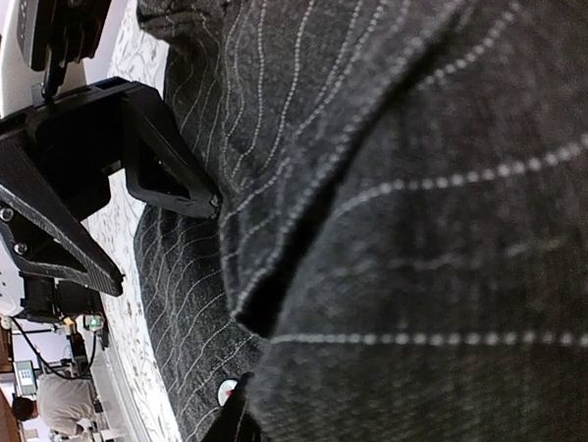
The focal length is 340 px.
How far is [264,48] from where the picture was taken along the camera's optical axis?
4.06 inches

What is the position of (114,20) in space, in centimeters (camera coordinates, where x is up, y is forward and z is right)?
(29.4, 38.2, -26.5)

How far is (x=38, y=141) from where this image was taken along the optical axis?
0.12 m

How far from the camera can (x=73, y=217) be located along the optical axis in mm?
100

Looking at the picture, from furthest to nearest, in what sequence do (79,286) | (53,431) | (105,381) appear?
(53,431) > (105,381) > (79,286)

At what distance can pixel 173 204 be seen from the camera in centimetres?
14.7

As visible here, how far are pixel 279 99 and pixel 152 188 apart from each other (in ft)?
0.29

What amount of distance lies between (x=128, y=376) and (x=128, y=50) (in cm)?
37.1

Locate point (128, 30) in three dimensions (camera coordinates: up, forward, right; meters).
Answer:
(0.212, 0.302, -0.186)

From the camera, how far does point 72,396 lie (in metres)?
2.09

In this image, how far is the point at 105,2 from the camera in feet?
0.35

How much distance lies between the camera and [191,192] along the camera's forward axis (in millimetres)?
137

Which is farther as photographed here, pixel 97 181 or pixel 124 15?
pixel 124 15

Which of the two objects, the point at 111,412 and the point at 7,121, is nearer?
the point at 7,121

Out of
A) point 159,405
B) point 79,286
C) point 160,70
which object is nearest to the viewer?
point 160,70

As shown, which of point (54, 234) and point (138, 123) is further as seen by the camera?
point (138, 123)

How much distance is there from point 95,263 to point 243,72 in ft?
0.28

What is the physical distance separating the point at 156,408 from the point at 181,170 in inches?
9.75

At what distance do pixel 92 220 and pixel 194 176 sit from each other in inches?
16.40

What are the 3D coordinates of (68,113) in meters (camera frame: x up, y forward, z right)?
(0.050, 0.128, -0.107)

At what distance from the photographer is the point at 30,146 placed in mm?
121

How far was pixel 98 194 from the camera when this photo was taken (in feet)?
0.54

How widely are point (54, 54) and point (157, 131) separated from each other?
0.06 m
